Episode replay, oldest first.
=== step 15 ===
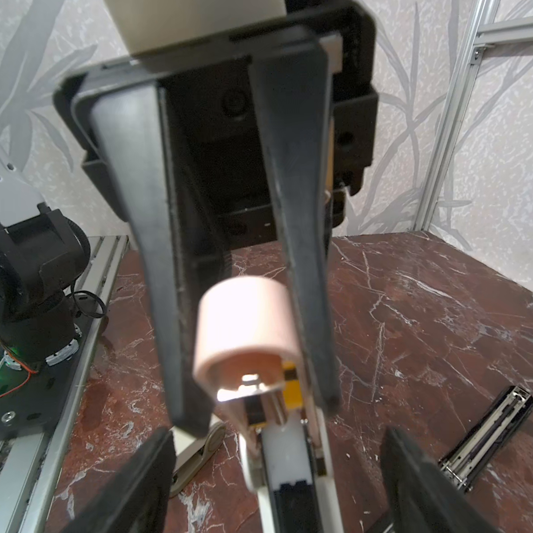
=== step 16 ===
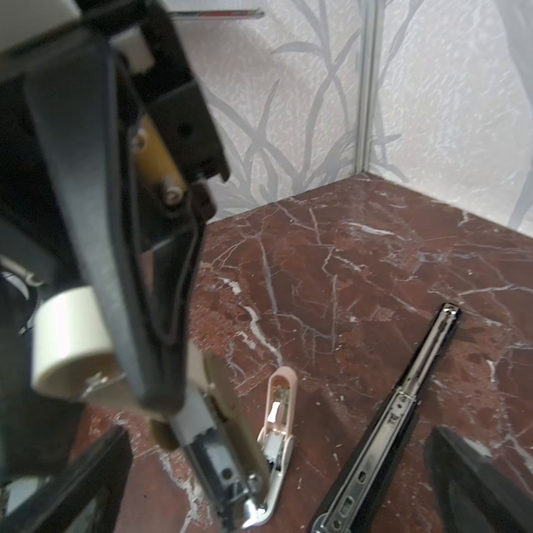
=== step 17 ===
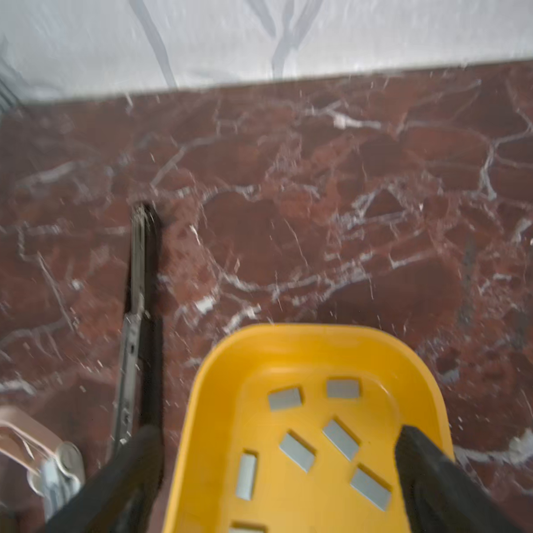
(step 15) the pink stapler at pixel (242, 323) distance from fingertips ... 5.7 centimetres
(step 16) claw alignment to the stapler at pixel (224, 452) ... Left: 1.5 centimetres and down: 0.7 centimetres
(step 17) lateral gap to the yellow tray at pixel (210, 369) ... Left: 4.4 centimetres
